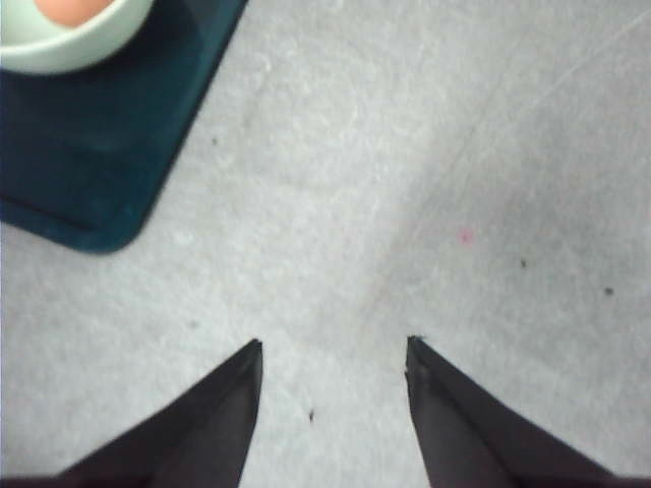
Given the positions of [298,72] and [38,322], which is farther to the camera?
[298,72]

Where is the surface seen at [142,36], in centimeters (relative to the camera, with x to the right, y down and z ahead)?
(-11.5, -12.4, 27.8)

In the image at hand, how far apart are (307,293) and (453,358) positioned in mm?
90

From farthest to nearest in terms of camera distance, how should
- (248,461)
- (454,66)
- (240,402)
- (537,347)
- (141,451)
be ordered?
1. (454,66)
2. (537,347)
3. (248,461)
4. (240,402)
5. (141,451)

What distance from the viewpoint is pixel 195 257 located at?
260 millimetres

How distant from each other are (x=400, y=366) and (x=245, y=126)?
16.6 cm

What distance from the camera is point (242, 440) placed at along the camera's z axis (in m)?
0.104

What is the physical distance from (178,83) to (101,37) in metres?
0.063

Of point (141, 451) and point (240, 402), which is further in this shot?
point (240, 402)

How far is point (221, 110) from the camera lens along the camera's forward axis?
0.276 metres

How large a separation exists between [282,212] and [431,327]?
10.9 cm

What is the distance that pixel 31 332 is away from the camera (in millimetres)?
247

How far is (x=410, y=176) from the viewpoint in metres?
0.277

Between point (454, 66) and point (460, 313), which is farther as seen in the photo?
point (454, 66)

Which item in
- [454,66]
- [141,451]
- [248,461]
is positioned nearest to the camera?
[141,451]

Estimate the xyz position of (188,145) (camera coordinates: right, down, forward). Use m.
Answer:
(-0.085, -0.057, 0.271)

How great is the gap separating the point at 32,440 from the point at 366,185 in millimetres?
225

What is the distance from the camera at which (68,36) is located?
200mm

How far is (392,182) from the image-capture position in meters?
0.276

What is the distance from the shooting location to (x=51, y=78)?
26.9cm

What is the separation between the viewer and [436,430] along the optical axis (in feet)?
0.321

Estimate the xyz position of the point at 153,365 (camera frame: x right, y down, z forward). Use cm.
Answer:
(-9.7, 6.6, 24.8)

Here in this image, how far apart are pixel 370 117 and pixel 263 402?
177 millimetres
